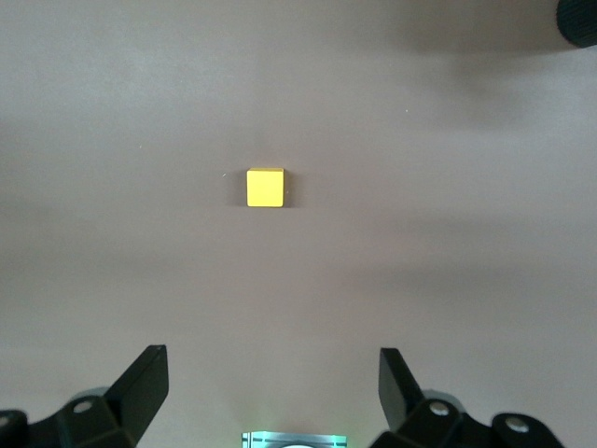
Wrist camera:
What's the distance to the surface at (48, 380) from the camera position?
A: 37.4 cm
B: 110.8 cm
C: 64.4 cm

C

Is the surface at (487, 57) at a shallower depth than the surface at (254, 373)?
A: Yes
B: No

A

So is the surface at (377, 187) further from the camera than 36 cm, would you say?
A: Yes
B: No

A

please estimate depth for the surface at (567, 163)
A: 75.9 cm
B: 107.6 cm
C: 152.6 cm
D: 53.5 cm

D

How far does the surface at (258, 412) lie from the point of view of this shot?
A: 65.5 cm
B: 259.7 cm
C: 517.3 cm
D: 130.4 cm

A

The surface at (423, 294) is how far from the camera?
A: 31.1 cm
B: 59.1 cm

B

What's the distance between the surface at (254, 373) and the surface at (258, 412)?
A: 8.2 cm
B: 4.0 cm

A

